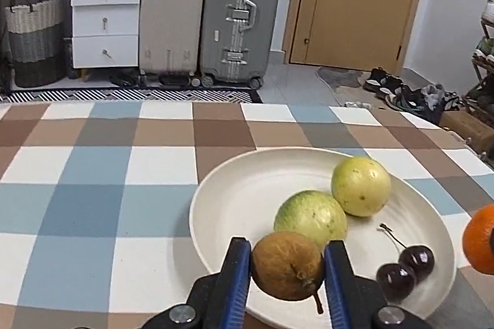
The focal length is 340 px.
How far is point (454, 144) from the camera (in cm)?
55.7
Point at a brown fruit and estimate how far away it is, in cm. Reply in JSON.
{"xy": [285, 262], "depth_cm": 12.1}
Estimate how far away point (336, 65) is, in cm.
301.4
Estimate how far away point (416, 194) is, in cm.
33.6
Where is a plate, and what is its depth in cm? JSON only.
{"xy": [239, 199], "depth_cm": 31.7}
